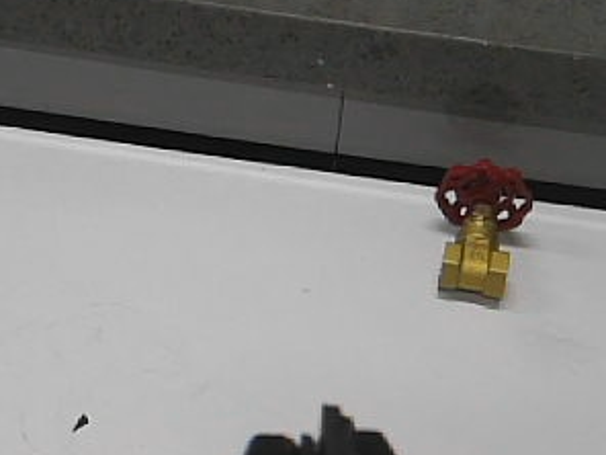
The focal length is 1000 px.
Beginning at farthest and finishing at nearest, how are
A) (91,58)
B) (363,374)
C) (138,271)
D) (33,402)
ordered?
(91,58), (138,271), (363,374), (33,402)

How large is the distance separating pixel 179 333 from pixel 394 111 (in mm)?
191

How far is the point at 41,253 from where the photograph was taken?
1.729 feet

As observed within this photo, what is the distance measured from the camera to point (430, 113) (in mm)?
579

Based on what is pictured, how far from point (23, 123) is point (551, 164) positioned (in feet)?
1.058

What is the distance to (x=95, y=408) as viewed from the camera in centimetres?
43.8

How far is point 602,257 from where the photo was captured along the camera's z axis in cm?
55.5

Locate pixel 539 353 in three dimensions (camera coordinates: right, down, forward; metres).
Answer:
(0.115, 0.062, 0.487)

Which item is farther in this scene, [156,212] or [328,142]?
[328,142]

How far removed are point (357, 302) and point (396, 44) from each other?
14.7 centimetres

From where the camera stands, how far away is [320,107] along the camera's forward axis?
1.928 feet

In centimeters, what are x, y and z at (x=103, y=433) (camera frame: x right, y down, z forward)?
(-8.5, 8.8, 42.6)

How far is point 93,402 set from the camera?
442 millimetres

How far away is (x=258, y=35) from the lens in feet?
1.853

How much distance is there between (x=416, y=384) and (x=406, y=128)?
7.10 inches

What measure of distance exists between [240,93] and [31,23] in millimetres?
125

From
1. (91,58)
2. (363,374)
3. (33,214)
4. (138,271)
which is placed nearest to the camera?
(363,374)

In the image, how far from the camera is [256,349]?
476 mm

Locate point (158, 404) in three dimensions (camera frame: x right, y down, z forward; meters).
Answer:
(-0.064, 0.079, 0.443)

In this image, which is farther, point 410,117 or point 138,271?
point 410,117

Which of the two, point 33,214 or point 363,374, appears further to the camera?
point 33,214

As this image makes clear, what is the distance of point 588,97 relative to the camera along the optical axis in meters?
0.556

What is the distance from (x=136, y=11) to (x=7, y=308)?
0.184 m
